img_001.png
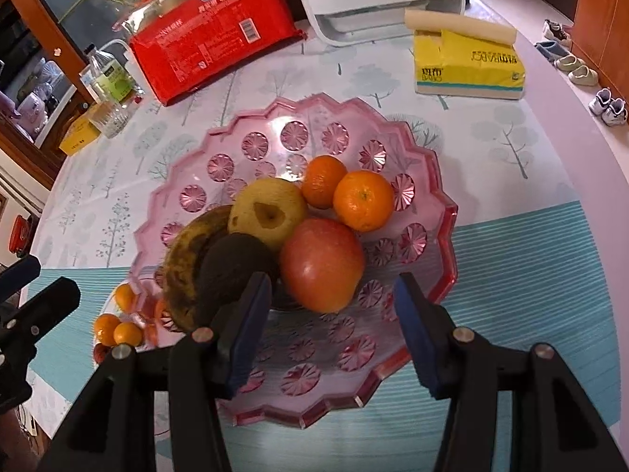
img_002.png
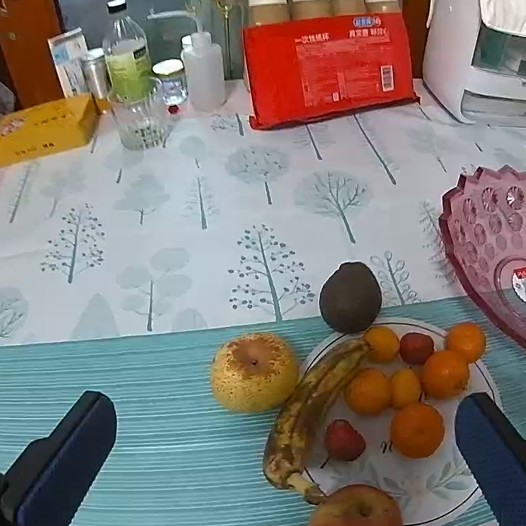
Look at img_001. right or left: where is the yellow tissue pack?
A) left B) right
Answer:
B) right
